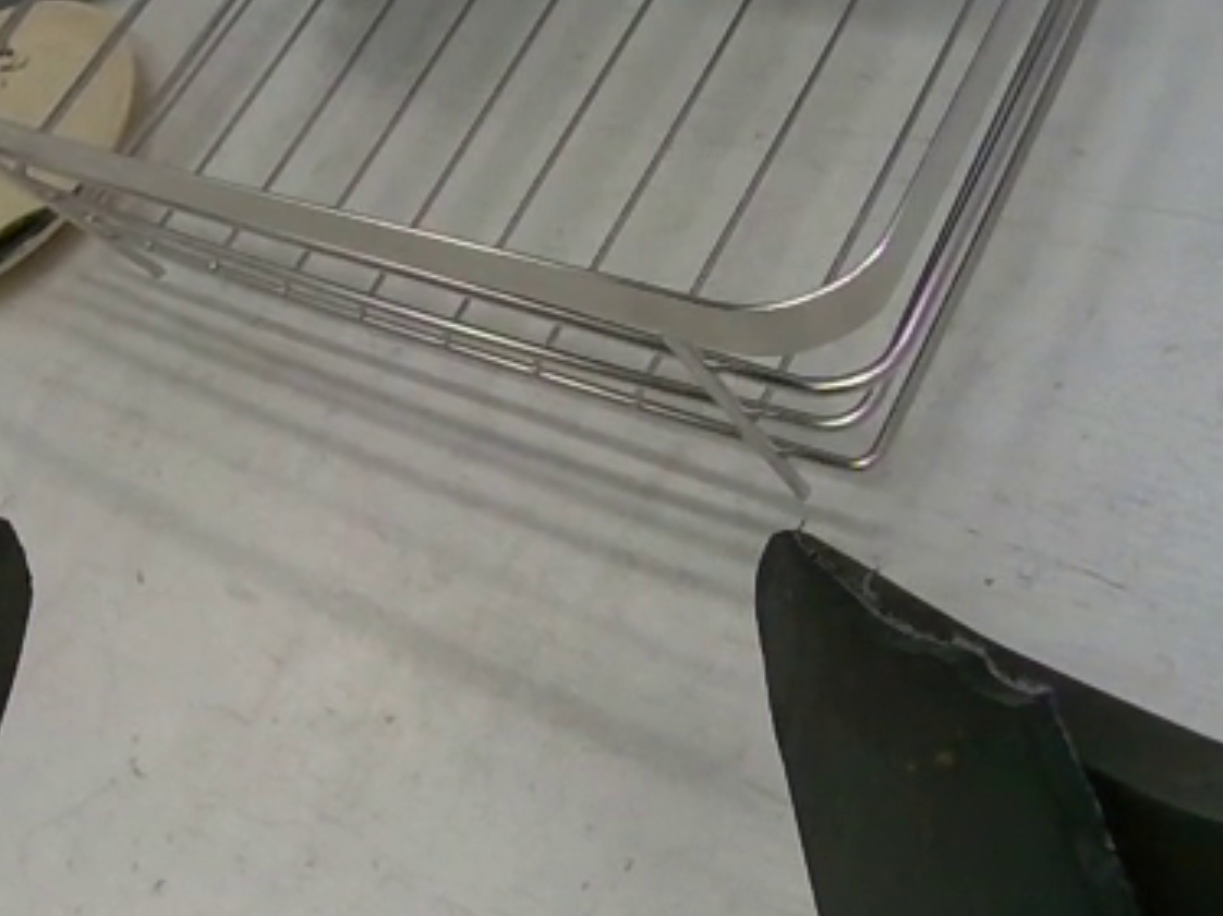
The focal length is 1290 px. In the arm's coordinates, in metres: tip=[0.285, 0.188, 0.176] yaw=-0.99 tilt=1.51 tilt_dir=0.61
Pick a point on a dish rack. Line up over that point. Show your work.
Dish rack: at (642, 106)
Where the gripper would land: (705, 899)
Gap right in the image ≈ 0.009 m (measured parallel to the ground, though from here the point appears left of the landing spot)
Gap up in the image ≈ 0.229 m
Image right, in the arm's axes = (cos(yaw), sin(yaw)) = (cos(-0.99), sin(-0.99)) = (0.549, -0.836)
Image up, in the arm's axes = (-sin(yaw), cos(yaw)) = (0.836, 0.549)
Move = gap right × image right + gap up × image up = 0.009 × (0.549, -0.836) + 0.229 × (0.836, 0.549) = (0.196, 0.118) m
Target = tip + move = (0.285, 0.188) + (0.196, 0.118) = (0.481, 0.306) m
Distance to move = √(0.196² + 0.118²) = 0.229 m
Lined up to begin with (within 0.02 m)? 0.229 ≥ 0.02, so no
